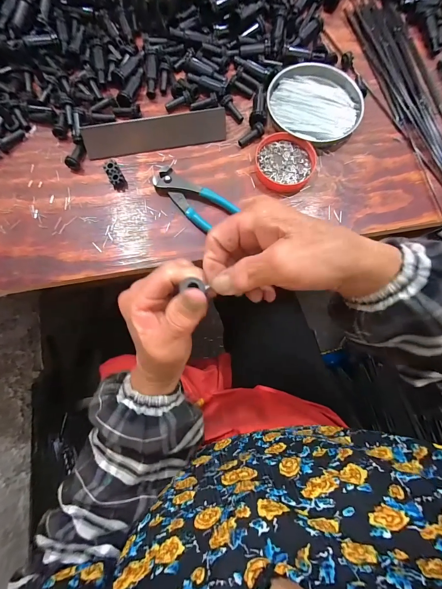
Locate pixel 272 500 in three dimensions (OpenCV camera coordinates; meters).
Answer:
(0.038, 0.149, 0.201)

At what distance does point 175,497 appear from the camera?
0.23 m

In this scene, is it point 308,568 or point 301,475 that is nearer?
point 308,568

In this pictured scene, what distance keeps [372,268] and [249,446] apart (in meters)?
0.21

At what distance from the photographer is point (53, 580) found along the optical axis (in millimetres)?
217

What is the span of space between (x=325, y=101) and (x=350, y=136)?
2.56 inches

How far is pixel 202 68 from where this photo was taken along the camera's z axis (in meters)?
0.41

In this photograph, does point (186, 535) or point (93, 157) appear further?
point (93, 157)

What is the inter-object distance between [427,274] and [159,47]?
47.0cm

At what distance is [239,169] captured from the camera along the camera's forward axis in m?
0.38

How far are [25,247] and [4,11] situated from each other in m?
0.36

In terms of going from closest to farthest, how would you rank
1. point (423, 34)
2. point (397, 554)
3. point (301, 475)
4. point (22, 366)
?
1. point (397, 554)
2. point (301, 475)
3. point (423, 34)
4. point (22, 366)

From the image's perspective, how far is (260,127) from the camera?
38.0 centimetres

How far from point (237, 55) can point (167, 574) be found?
586 millimetres

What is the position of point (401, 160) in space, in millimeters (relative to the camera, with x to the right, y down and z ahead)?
(254, -189, 391)

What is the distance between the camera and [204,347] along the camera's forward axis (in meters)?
0.82

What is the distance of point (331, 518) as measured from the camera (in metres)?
0.19

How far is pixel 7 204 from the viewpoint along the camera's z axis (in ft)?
1.19

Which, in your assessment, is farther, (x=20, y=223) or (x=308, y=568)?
(x=20, y=223)

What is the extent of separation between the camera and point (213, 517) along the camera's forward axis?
0.669 ft

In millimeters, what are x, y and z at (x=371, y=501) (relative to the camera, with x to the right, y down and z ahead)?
(104, 142, 190)

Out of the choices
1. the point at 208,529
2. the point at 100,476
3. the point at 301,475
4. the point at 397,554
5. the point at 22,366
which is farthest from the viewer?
the point at 22,366

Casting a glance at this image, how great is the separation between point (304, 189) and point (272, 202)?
0.705 feet
